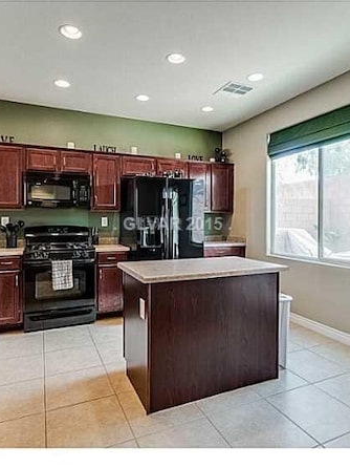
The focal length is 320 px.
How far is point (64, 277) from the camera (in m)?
3.711
